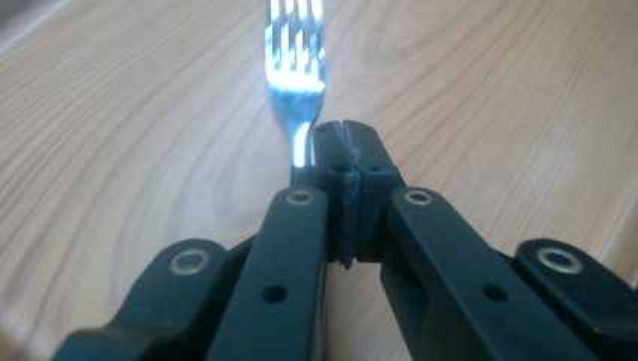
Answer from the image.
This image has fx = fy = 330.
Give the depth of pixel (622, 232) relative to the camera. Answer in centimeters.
14.7 cm

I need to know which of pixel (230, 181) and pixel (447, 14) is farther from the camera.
Pixel (447, 14)

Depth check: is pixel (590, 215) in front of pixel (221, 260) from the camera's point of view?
No

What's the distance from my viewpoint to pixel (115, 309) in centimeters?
11.6 cm

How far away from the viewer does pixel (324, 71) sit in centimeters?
14.1 cm

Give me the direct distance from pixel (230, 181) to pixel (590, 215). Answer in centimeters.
16.1 cm

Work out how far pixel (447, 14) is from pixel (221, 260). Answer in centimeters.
15.6 cm

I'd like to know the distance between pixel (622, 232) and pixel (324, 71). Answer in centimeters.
15.3 cm

